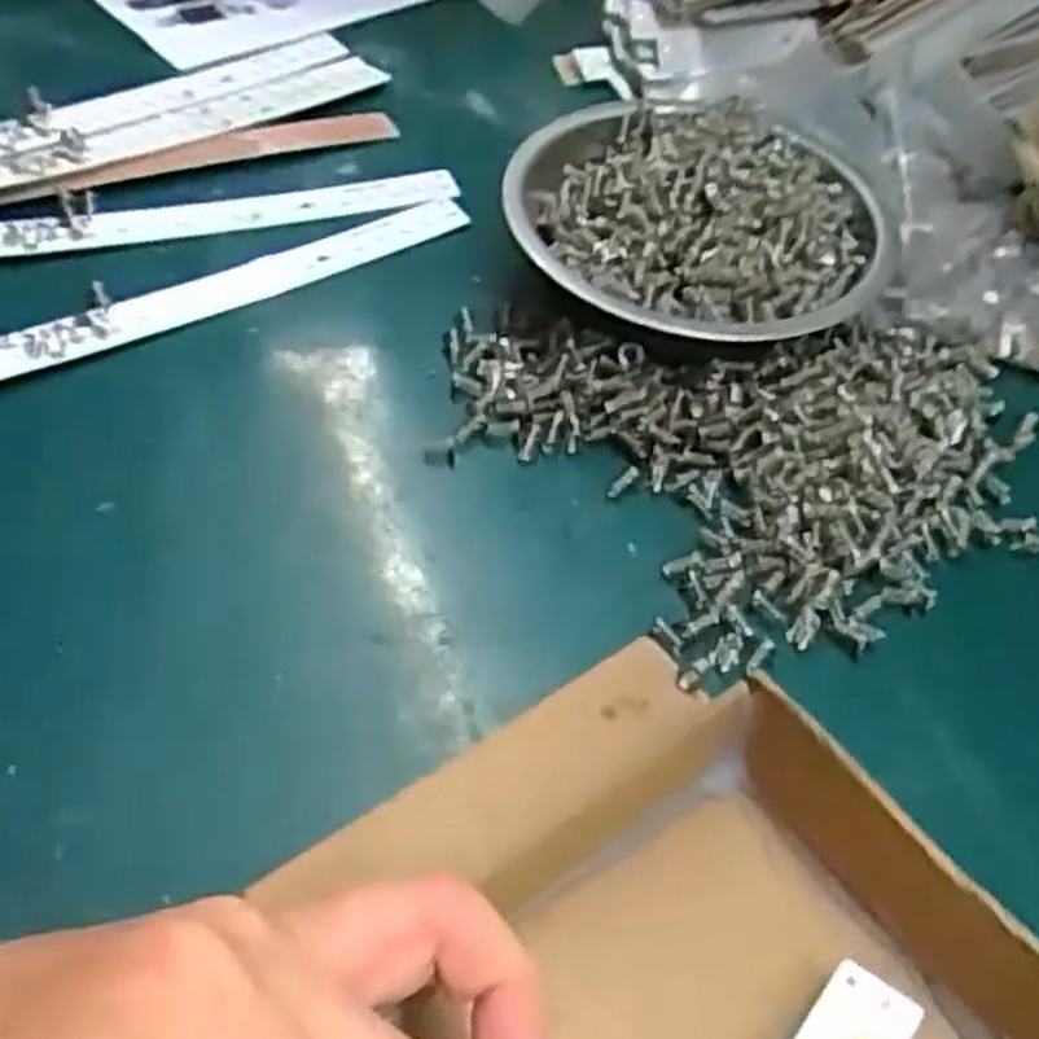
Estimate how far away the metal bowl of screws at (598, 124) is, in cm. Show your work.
Endpoints: (500, 198), (899, 258)
True size ≈ 13.6 cm
Size in pixels = √((899 - 500)² + (258 - 198)²) = 403 px
Focal length ≈ 1040 px
Depth = focal length · true size / size in pixels = 1040 · 13.6 / 403 = 35.1 cm
